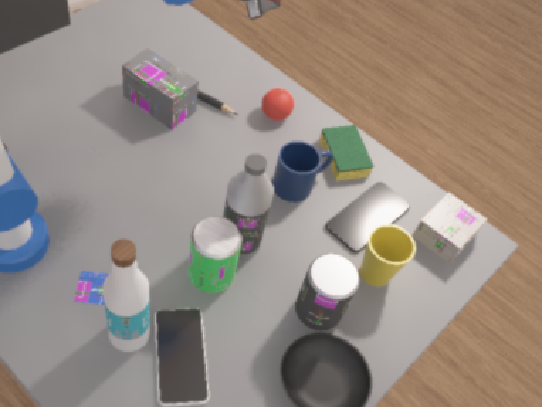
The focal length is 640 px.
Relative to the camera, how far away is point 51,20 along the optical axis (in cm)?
105.7

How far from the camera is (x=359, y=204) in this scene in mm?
1126

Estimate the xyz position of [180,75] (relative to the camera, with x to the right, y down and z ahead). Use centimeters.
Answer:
(-16.2, -23.0, 115.1)

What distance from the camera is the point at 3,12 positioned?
0.978 m

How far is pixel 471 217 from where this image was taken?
1094mm

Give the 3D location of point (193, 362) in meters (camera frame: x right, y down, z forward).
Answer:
(-0.111, 0.228, 0.907)

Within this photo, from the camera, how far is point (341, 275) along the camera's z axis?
912 mm

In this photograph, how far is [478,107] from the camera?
2741mm

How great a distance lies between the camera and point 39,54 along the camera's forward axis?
1243mm

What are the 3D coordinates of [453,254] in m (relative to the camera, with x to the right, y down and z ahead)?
(0.296, 0.084, 1.070)

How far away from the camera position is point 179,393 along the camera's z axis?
87.7cm

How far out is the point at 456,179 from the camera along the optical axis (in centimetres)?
248.1
